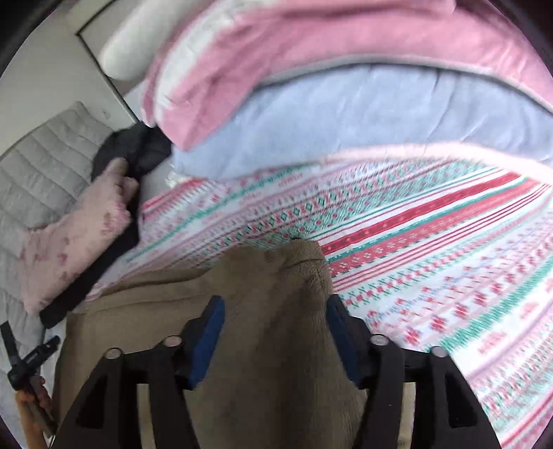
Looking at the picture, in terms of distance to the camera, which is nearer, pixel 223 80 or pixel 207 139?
pixel 223 80

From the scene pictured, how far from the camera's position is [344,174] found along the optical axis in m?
0.310

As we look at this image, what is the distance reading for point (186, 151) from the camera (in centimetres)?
34.8

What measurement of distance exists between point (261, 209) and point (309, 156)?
11.6 cm

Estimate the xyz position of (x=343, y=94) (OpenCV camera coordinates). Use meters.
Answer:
(0.092, -0.182, 0.252)

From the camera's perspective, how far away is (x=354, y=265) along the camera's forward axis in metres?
0.220

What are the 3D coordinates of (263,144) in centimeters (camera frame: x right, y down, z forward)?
(-2.1, -13.0, 33.5)

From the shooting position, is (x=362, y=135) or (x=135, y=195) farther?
(x=135, y=195)

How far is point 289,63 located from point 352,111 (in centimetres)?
10.7

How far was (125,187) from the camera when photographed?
1.470 feet

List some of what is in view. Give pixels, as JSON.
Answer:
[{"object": "grey quilted cover", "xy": [40, 165]}]

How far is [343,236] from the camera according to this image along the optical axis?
24.6 centimetres

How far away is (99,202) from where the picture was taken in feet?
1.268

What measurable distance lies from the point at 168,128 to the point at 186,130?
0.037m

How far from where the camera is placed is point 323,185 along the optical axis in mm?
312

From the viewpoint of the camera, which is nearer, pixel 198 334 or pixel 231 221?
pixel 198 334

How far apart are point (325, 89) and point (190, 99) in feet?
0.653

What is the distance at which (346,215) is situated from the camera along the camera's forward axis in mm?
264
